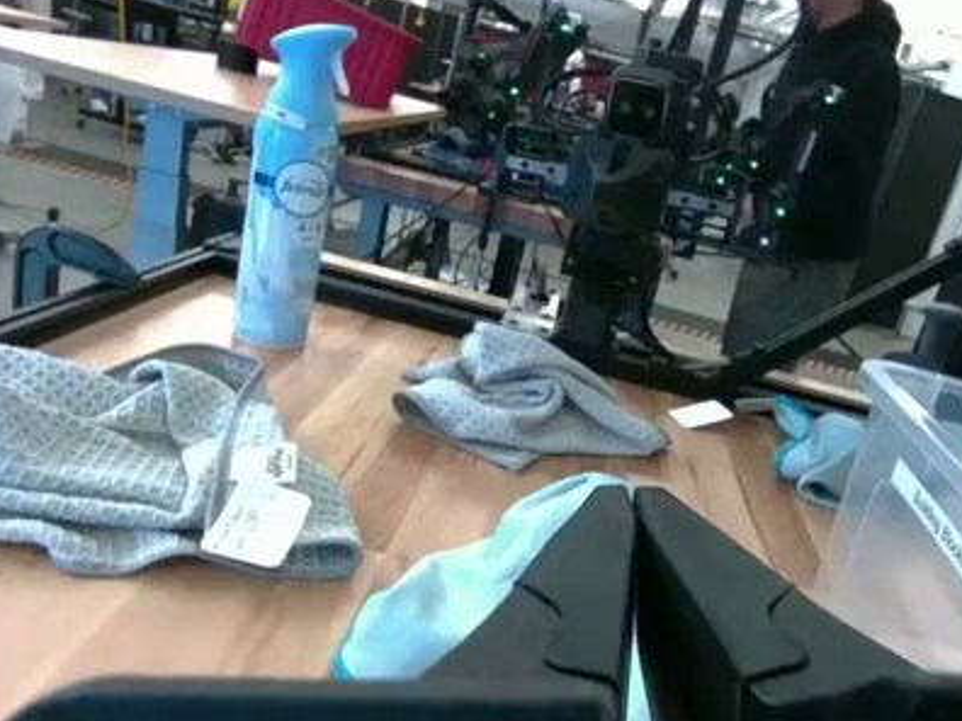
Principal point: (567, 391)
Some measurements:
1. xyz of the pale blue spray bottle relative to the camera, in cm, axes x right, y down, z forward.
[-20.4, -15.5, 57.4]
